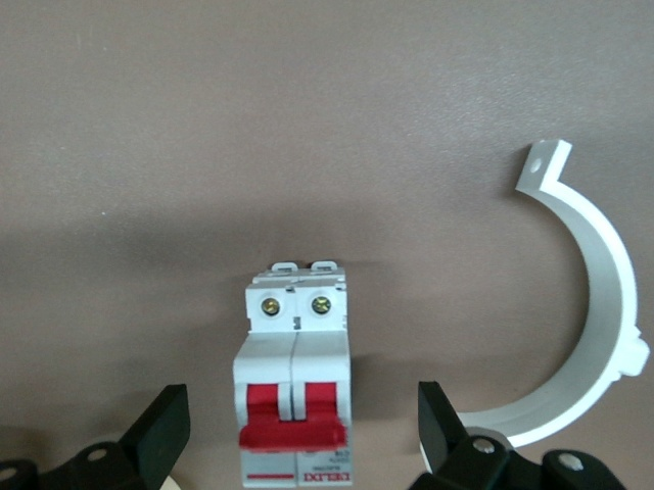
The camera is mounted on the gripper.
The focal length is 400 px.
- To aim the TCP right at the breaker, is that up or down in the image? Tell me briefly.
- Direction: up.
- How far across, left or right, is the curved white strip at (611, 351) from the jaws? Tell me briefly.
- Close to 12.9 centimeters to the right.
- How much left-right adjustment before the fingers are lined up with the breaker? Tell me briefly.
- Something like 0.1 centimeters to the left.
- On the wrist camera, does the arm need to shift up or down to be pointed dead at the curved white strip at (611, 351)? Answer in a sentence.
- Go up.
